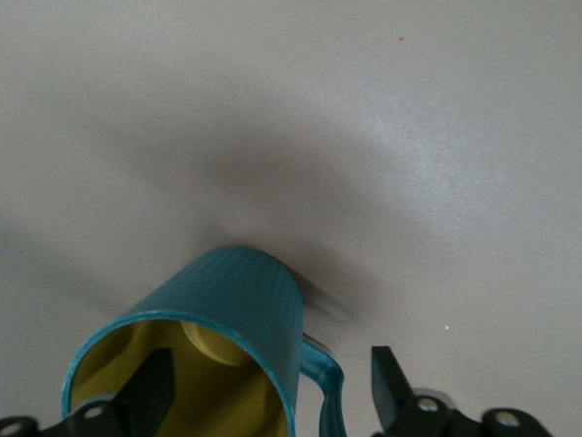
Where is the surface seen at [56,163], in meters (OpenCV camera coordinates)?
(-0.133, -0.031, 0.217)

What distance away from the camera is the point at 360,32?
0.187 meters

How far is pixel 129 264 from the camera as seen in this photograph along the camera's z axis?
0.223 metres

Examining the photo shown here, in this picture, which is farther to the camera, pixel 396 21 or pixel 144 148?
pixel 144 148

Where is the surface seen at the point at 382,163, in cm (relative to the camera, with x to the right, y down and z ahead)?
(4.8, -2.8, 19.7)

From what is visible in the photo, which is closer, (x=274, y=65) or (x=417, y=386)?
(x=274, y=65)

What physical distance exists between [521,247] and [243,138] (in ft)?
0.519

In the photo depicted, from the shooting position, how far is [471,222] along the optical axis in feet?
0.649

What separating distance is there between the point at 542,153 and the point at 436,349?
11.9cm

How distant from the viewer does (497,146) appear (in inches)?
7.46

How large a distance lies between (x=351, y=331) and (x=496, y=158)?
12.0cm

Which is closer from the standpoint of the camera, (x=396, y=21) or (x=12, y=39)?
(x=396, y=21)

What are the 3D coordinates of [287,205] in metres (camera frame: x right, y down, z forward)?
(-0.002, -0.007, 0.207)

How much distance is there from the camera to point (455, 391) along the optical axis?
0.707 ft

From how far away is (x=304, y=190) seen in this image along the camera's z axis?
0.205 meters

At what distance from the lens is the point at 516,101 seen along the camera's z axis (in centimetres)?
18.5

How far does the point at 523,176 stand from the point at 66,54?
249 mm

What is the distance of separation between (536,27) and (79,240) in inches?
10.52

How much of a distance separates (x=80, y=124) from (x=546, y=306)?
0.898 ft

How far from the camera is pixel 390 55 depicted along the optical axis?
7.39 inches

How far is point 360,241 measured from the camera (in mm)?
206
